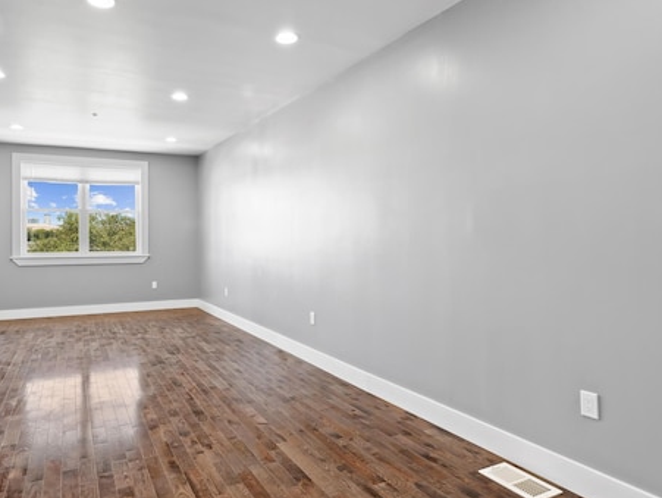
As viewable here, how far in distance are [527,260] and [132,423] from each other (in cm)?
255

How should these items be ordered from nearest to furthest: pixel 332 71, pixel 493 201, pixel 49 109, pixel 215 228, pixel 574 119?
pixel 574 119
pixel 493 201
pixel 332 71
pixel 49 109
pixel 215 228

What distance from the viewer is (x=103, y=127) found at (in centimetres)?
593

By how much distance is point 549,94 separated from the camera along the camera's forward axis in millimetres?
2433

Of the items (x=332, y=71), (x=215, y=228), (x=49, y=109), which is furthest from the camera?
(x=215, y=228)

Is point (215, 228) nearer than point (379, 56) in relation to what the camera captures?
No

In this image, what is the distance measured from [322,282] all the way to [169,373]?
1.54 m

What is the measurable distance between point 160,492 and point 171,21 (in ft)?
8.93

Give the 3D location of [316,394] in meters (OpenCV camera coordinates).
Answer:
(-0.11, 1.09, 3.72)

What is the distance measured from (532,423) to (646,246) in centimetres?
105

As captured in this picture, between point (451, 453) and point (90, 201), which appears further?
point (90, 201)

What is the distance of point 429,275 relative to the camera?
3.19 metres

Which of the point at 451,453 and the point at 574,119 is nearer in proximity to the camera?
the point at 574,119

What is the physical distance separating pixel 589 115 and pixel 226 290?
5.40 metres

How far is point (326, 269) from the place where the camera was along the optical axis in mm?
4371

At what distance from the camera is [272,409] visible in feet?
11.2

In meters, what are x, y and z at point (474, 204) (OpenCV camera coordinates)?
(0.82, -0.25, 2.85)

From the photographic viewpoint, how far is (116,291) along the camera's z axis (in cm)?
761

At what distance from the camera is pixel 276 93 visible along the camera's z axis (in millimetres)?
4657

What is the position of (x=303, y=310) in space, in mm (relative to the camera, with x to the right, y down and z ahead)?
(-274, 595, 4789)

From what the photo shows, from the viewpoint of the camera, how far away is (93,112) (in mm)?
5242

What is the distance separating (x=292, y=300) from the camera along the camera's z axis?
4.98 metres

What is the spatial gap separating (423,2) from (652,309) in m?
2.03
